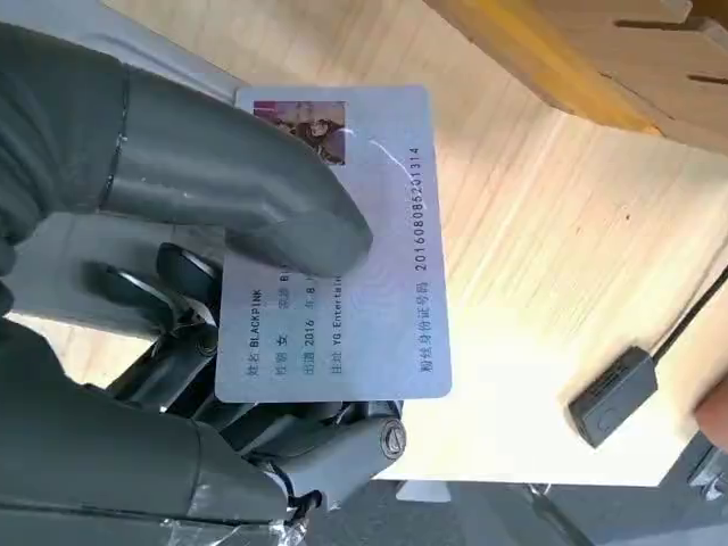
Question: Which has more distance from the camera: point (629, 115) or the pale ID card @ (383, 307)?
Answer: point (629, 115)

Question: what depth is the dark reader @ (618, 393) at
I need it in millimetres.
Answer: 360

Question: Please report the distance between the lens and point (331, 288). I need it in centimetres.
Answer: 12.7

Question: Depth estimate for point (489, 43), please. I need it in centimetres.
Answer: 19.9

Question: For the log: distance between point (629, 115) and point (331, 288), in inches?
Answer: 5.5

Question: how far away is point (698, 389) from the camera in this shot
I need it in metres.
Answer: 0.466

